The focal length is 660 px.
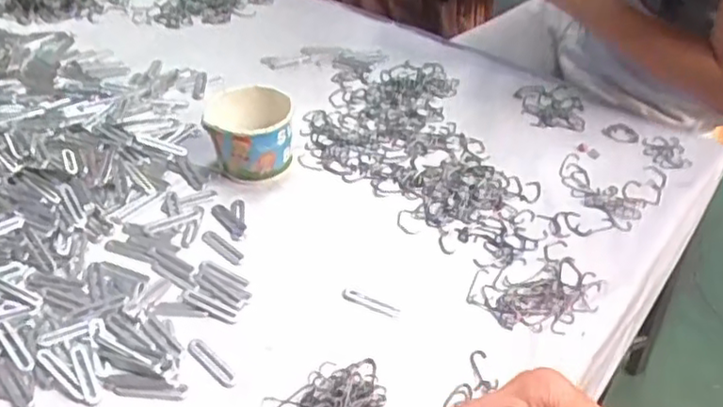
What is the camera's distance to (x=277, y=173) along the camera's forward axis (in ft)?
2.39

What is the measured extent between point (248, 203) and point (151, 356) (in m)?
0.20

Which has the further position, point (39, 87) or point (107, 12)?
point (107, 12)

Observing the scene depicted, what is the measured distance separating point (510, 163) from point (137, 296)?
0.42 meters

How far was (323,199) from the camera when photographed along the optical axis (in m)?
0.70

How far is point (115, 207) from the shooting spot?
2.240 ft

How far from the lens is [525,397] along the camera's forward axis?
26.9 centimetres

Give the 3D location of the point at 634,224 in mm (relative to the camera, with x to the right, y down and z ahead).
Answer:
(283, 22, 682)

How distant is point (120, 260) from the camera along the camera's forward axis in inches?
24.77

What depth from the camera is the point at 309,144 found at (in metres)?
0.76

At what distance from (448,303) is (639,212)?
9.84 inches

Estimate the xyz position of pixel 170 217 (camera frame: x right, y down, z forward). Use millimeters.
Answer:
(-196, 14, 677)

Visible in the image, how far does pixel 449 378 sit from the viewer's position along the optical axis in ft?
1.73

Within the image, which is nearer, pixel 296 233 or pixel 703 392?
pixel 296 233

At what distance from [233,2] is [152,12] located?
4.99 inches

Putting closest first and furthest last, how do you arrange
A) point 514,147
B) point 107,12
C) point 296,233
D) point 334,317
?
point 334,317, point 296,233, point 514,147, point 107,12

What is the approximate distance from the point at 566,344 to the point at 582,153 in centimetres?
28.6

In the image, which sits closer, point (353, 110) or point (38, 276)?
point (38, 276)

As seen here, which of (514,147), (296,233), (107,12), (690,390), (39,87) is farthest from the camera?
(690,390)

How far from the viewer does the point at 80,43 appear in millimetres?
954

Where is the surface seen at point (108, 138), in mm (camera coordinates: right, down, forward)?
(-287, -73, 750)

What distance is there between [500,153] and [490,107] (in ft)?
0.29

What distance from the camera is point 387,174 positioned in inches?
28.62
